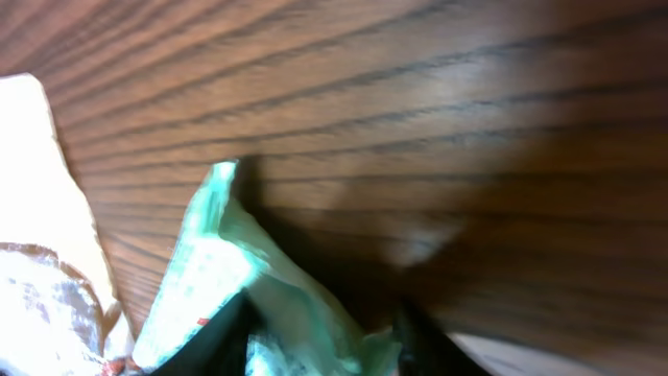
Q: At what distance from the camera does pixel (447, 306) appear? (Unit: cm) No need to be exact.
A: 9 centimeters.
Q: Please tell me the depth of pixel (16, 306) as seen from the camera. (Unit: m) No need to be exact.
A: 0.18 meters.
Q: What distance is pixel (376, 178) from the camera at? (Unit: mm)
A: 84 millimeters.
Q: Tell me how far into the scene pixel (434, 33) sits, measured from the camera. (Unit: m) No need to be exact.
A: 0.07 meters.
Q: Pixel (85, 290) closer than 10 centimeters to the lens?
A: Nope.
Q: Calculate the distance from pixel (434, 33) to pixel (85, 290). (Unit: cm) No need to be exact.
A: 21 centimeters.
